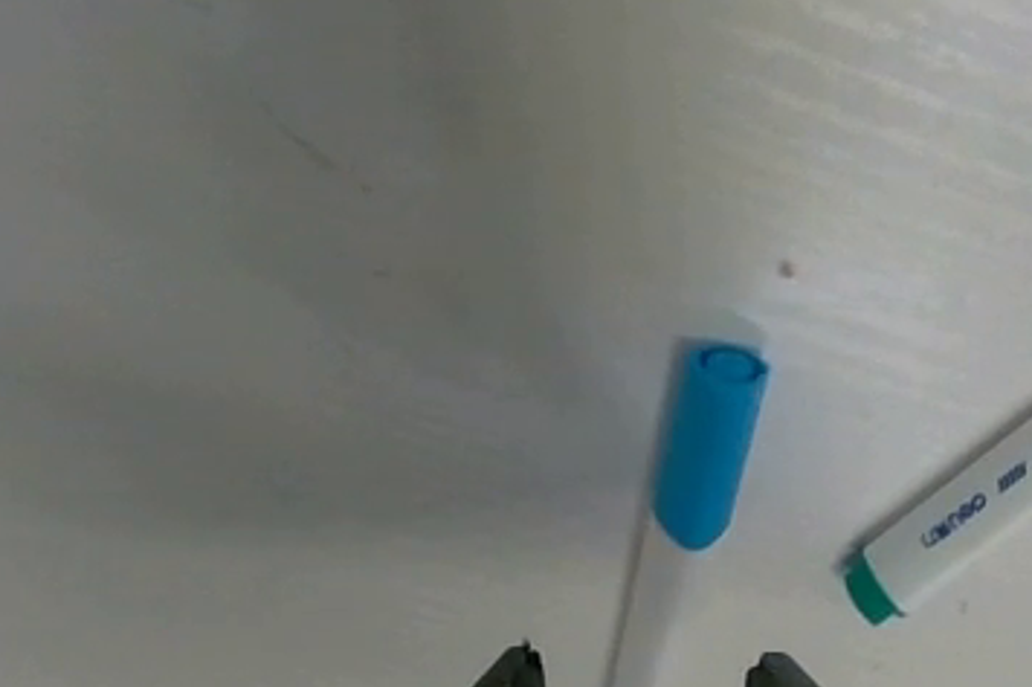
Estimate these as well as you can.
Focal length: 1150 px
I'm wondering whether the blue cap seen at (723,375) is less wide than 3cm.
yes
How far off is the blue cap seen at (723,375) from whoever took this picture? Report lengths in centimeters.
about 16.5cm
